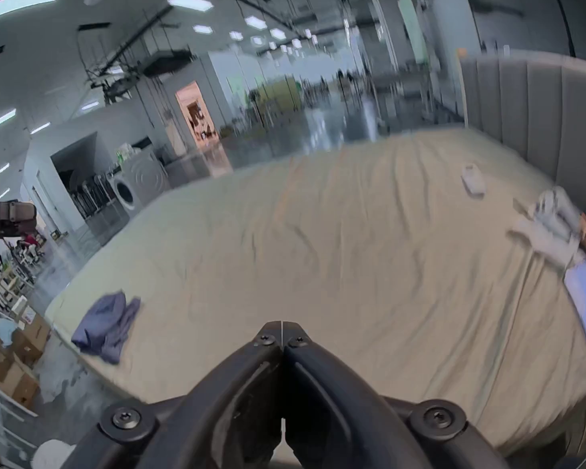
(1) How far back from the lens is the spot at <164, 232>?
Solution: Roughly 84.0 cm.
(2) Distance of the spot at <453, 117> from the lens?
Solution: Somewhere near 252.8 cm.
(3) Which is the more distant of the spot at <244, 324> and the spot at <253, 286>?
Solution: The spot at <253, 286> sits farther back.
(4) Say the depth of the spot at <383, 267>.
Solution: Its depth is about 40.5 cm.
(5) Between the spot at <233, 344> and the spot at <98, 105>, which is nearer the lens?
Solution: The spot at <233, 344> is closer to the camera.
